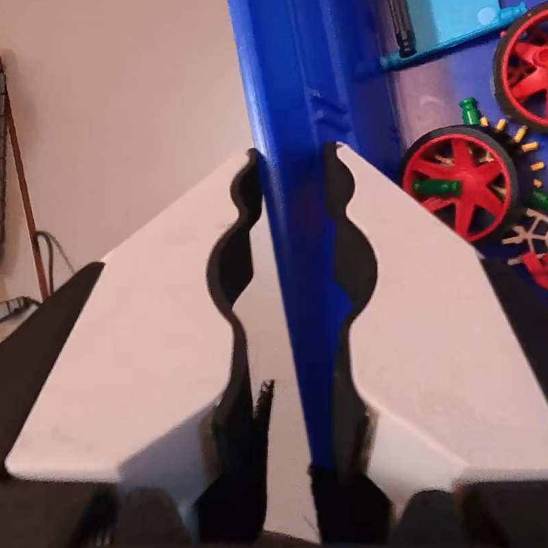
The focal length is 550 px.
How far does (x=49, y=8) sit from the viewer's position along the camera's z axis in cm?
29.1

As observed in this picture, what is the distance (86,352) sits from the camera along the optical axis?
8.0cm

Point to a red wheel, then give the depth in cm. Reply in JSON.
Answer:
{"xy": [462, 183], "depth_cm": 18.2}

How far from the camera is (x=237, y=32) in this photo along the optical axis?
133 millimetres

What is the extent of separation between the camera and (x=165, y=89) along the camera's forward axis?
0.262 metres

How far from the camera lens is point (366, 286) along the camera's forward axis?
97 mm

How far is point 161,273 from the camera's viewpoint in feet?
0.306
